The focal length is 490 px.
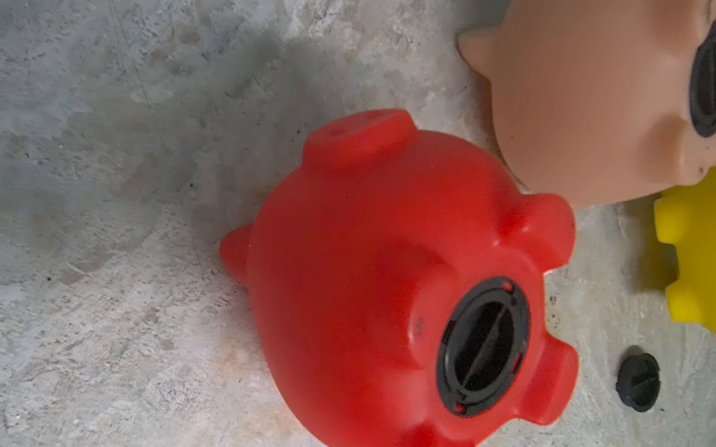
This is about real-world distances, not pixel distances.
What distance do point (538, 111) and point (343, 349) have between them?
159mm

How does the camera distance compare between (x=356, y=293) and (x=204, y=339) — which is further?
(x=204, y=339)

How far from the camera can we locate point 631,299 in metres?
0.371

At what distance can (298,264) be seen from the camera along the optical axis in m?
0.150

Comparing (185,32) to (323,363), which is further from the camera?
(185,32)

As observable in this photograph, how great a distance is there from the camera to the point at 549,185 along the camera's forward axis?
0.897ft

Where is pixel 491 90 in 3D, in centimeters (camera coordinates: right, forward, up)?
(6.6, 28.6, 6.2)

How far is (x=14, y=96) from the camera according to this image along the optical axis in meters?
0.172

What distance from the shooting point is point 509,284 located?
0.166 meters

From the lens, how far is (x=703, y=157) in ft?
0.807

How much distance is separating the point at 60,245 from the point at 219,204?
2.61 inches

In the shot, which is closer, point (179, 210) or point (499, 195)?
point (499, 195)

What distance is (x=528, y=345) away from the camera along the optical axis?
0.176 meters

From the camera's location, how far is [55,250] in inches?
6.83

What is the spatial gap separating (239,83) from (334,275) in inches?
4.63

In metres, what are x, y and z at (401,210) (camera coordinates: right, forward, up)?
(0.011, 0.147, 0.002)

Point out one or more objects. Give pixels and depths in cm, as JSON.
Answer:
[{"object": "loose black cap", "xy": [638, 379], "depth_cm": 36.2}]

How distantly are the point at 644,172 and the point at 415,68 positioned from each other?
115 mm
